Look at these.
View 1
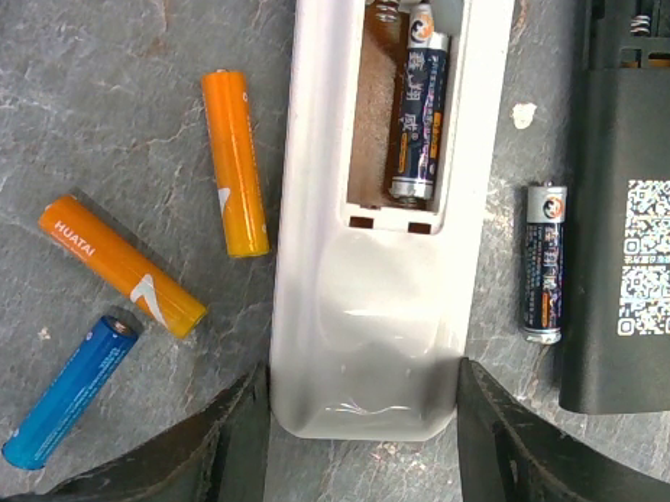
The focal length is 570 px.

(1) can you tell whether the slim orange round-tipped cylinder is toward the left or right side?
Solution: left
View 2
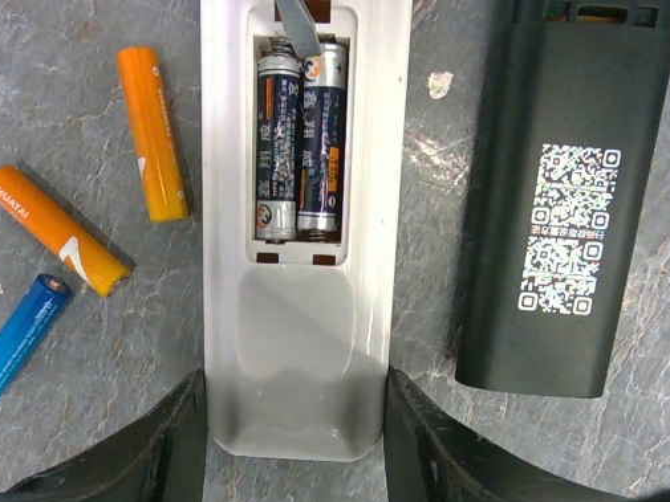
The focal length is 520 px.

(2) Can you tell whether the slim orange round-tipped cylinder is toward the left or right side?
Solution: left
